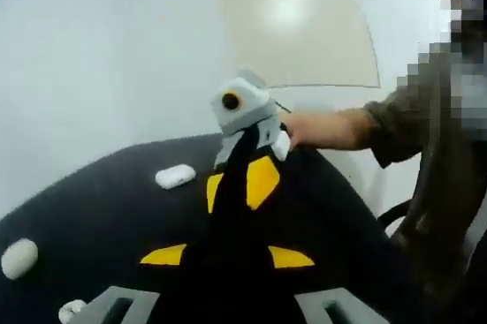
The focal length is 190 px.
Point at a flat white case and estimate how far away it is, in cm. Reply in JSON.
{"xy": [175, 177], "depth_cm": 26.2}
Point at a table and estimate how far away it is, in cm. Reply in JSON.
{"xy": [98, 209], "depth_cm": 21.4}
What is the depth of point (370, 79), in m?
0.527
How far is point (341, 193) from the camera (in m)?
0.183
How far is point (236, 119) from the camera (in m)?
0.235
